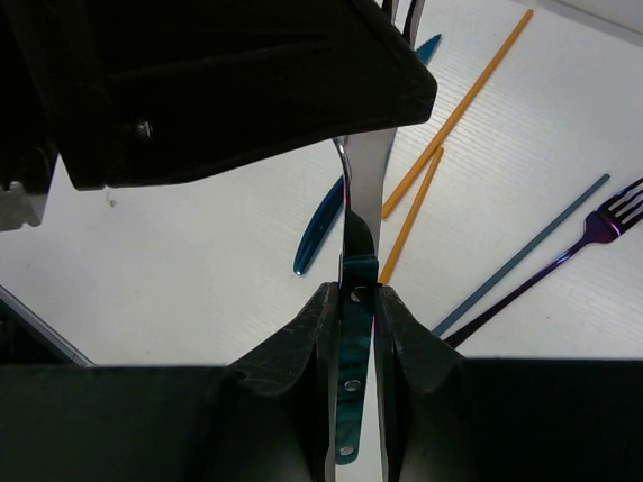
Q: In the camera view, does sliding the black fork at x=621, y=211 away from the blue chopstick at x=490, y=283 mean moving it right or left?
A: right
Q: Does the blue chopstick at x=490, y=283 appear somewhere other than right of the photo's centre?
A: no
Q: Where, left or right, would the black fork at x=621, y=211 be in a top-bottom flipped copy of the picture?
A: right
